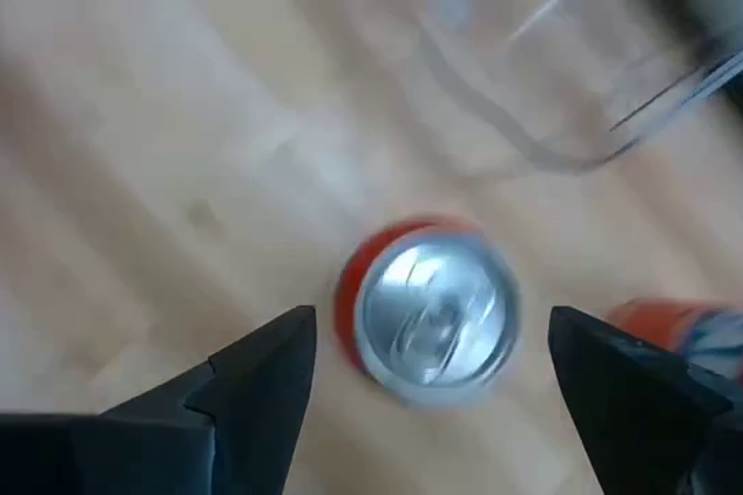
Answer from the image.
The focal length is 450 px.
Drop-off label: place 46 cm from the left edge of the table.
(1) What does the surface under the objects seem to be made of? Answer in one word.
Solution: Wood
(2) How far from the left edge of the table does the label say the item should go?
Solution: 46 cm
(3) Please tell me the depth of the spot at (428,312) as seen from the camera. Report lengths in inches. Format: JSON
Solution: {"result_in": 8.3}
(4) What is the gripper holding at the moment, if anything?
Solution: Nothing, it's open
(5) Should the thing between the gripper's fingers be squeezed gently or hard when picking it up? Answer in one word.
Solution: Gently
